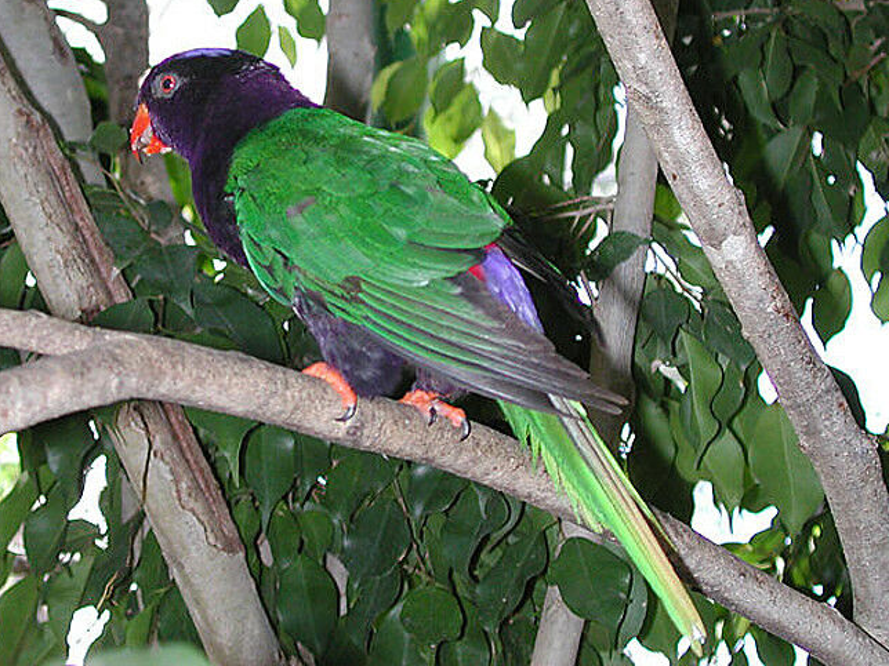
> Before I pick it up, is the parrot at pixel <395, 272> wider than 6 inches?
No.
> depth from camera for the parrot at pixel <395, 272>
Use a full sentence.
From the viewpoint of this photo, the parrot at pixel <395, 272> is 569 millimetres away.
